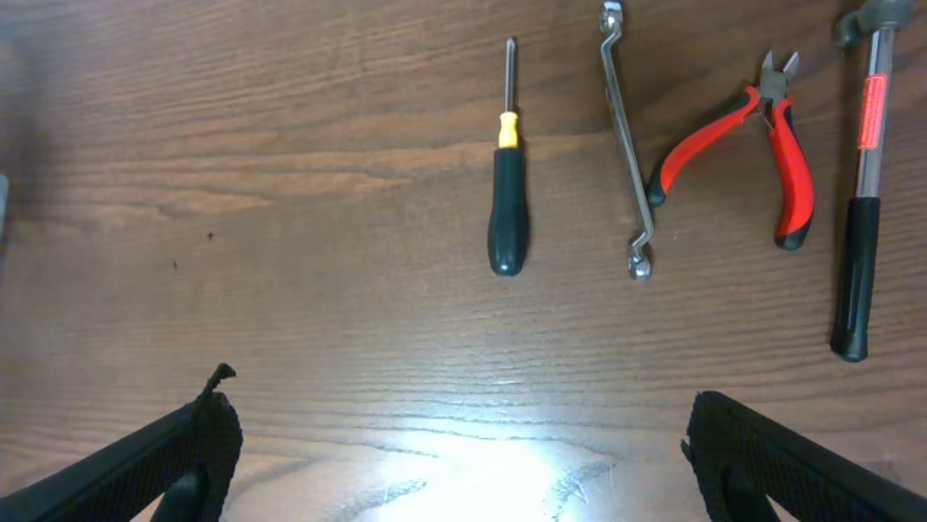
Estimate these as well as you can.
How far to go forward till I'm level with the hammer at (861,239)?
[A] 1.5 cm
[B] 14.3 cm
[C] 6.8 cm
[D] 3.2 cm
[B]
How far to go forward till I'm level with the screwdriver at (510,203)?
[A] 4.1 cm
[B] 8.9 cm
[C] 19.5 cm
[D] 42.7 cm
[C]
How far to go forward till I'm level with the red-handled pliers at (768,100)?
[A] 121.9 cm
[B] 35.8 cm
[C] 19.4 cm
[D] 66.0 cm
[C]
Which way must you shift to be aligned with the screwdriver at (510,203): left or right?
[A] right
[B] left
[A]
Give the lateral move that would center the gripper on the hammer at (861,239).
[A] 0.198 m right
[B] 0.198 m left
[A]
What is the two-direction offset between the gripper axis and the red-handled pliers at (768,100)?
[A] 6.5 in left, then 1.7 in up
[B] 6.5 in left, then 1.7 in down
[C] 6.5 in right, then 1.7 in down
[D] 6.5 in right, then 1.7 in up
[D]
